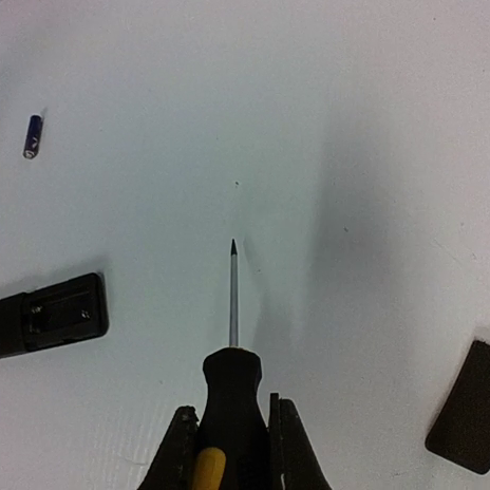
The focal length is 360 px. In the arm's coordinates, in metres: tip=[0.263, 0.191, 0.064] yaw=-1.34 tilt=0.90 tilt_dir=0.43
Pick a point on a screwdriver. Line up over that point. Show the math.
Screwdriver: at (234, 389)
Where the gripper would land: (227, 422)
Error right in the image ≈ 0.003 m
Error up in the image ≈ 0.010 m
Image right, in the arm's axes = (cos(yaw), sin(yaw)) = (cos(-1.34), sin(-1.34)) = (0.229, -0.973)
Image up, in the arm's axes = (-sin(yaw), cos(yaw)) = (0.973, 0.229)
Move = error right · image right + error up · image up = 0.003 · (0.229, -0.973) + 0.010 · (0.973, 0.229) = (0.010, -0.001) m
New position = tip + move = (0.263, 0.191) + (0.010, -0.001) = (0.273, 0.190) m
Distance to move = √(0.010² + (-0.001)²) = 0.010 m
Lined up to begin with (within 0.02 m)? 0.010 < 0.02, so yes
